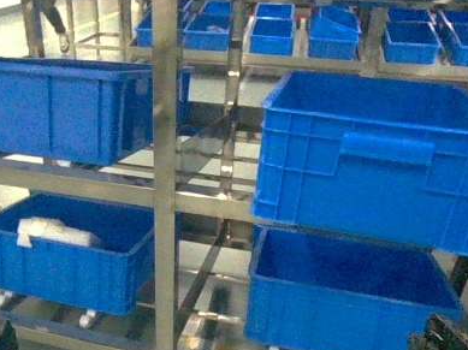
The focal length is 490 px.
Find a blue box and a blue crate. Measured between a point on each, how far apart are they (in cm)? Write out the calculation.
Blue box: pixel (343, 300), depth ≈ 101.7 cm
Blue crate: pixel (397, 161), depth ≈ 62.2 cm
Gap in the image plane ≈ 25.4 cm
Depth gap = 101.7 - 62.2 = 39.5 cm
Straight-line distance = √(gap in the image plane² + depth gap²) = √(25.4² + 39.5²) = 47.0 cm
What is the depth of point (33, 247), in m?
1.177
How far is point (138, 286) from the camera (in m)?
1.227
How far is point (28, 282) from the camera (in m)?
1.224
